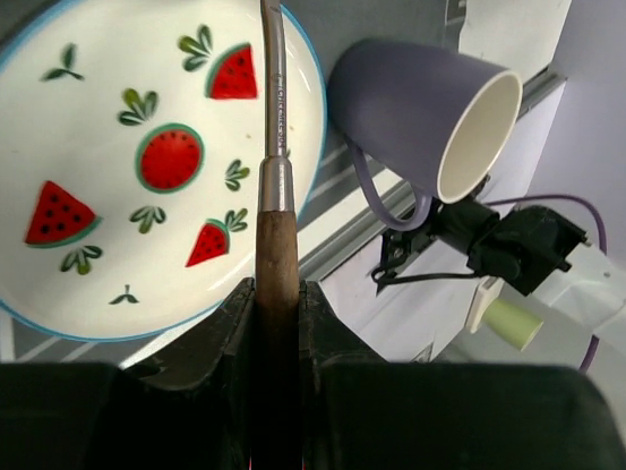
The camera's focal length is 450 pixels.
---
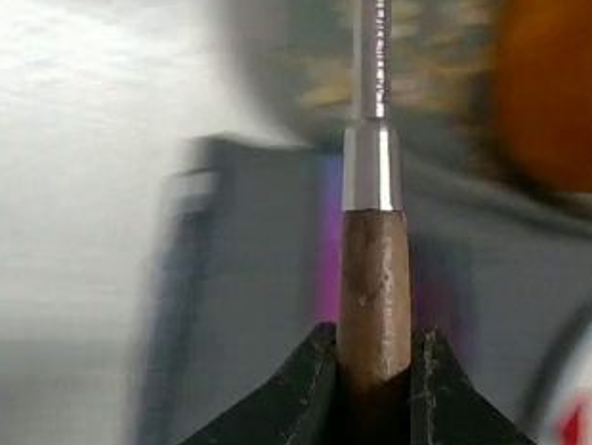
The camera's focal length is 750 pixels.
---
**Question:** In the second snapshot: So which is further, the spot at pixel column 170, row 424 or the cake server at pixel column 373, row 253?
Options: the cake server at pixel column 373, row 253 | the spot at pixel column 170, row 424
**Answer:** the spot at pixel column 170, row 424

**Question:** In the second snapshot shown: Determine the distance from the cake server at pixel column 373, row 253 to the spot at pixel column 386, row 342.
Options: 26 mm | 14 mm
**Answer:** 14 mm

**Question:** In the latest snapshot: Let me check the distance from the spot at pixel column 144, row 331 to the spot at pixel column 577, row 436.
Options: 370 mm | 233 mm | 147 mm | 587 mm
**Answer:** 233 mm

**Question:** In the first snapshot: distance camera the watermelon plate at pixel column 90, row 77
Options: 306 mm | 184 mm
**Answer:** 184 mm

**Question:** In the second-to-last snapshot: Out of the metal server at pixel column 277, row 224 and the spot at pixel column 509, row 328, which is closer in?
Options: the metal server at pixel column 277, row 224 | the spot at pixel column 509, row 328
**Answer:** the metal server at pixel column 277, row 224

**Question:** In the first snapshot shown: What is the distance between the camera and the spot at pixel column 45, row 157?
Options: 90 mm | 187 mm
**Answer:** 187 mm

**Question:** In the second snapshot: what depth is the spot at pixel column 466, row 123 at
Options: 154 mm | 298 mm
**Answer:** 298 mm

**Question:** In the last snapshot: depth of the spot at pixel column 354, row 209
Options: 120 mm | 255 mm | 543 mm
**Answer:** 120 mm

